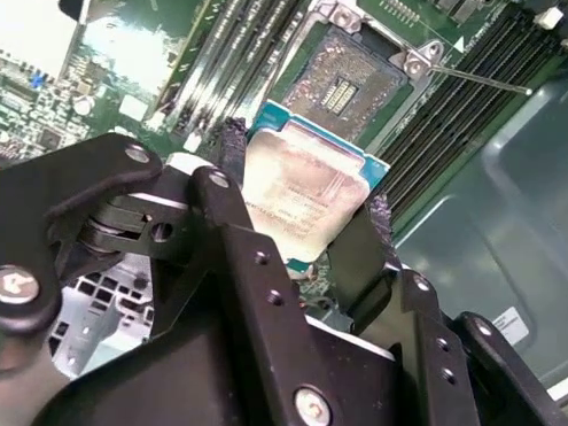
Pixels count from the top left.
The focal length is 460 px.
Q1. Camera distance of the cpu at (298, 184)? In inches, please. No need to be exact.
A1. 6

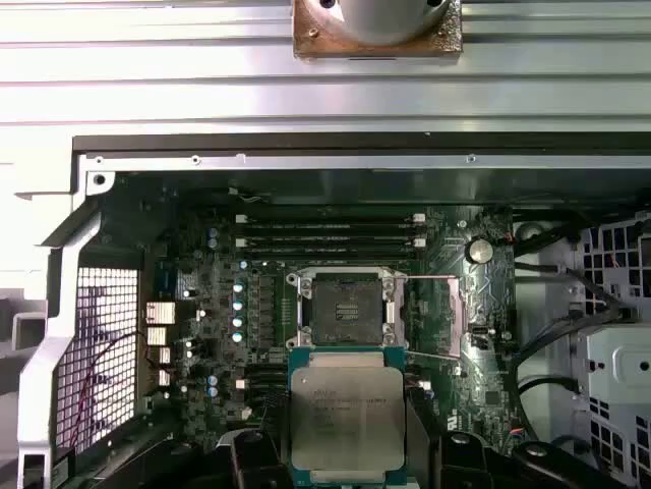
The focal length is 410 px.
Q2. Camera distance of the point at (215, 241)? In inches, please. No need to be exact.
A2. 14

